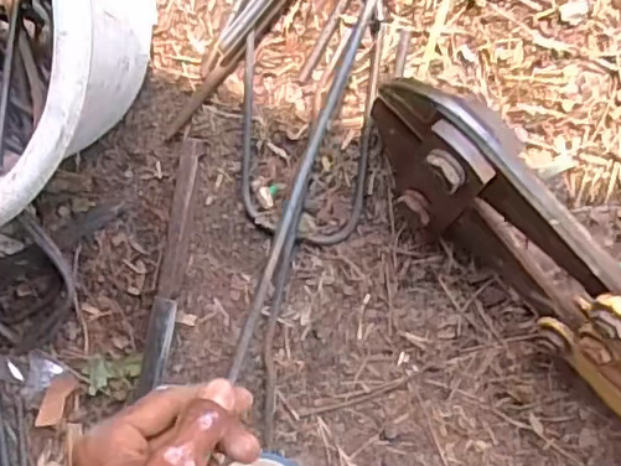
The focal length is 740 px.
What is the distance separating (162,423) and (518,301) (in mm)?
272

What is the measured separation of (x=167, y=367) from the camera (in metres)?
0.567

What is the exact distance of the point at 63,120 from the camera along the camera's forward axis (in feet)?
1.160

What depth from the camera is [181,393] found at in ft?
1.236

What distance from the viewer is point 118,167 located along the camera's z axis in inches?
21.81

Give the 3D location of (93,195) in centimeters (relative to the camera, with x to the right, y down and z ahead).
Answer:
(-16.5, -2.9, 55.9)

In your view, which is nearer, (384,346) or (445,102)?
(445,102)

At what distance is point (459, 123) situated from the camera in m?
0.416

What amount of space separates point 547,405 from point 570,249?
160mm

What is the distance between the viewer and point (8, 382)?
23.08 inches

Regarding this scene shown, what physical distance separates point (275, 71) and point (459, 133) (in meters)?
0.168

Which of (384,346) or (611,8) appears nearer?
(611,8)

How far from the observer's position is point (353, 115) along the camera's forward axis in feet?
1.722

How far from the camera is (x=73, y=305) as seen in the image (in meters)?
0.572

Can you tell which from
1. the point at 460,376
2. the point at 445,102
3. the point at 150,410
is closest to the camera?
the point at 150,410

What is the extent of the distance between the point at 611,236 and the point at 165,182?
0.321 meters

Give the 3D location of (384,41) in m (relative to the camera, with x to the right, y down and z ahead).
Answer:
(0.051, -0.132, 0.507)

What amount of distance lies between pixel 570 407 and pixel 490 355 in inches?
2.61

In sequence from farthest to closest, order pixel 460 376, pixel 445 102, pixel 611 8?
pixel 460 376 → pixel 611 8 → pixel 445 102

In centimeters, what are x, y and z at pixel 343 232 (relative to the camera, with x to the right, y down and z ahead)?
(2.4, 0.0, 53.7)

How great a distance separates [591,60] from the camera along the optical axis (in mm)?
489

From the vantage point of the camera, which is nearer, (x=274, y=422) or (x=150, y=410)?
(x=150, y=410)

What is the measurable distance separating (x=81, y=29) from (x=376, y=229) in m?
0.260
